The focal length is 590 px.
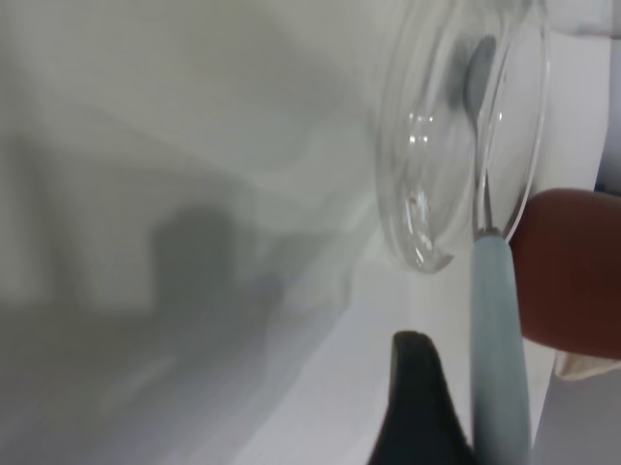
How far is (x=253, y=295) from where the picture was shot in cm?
11.7

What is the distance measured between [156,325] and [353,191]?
0.065m

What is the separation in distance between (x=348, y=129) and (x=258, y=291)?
4.4 cm

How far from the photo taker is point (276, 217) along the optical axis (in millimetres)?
117

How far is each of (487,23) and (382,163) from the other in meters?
0.084

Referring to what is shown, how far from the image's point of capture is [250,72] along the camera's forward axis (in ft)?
0.327

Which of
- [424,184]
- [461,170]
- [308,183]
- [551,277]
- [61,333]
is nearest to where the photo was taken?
[61,333]

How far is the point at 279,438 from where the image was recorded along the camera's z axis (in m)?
0.140

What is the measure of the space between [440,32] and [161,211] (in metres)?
0.113

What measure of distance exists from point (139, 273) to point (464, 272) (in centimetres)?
19.0

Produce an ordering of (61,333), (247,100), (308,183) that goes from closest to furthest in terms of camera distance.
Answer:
1. (61,333)
2. (247,100)
3. (308,183)

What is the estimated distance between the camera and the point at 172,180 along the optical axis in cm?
9.0

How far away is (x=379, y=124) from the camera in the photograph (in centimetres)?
14.8

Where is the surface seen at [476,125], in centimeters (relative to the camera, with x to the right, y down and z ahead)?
(5.9, -4.3, 22.2)

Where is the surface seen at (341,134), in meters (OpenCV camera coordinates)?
(0.005, -0.024, 0.132)

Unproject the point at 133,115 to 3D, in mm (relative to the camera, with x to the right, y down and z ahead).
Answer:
(-25, -17, 81)

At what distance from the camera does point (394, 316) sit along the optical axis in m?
0.192

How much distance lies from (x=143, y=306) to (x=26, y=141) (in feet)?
0.105

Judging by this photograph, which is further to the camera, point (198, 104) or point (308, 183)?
point (308, 183)

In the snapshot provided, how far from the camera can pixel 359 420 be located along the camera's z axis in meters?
0.185

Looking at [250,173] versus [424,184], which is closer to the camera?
[250,173]

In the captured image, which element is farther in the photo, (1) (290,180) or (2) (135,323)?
(1) (290,180)

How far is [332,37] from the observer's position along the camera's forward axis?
0.120 metres
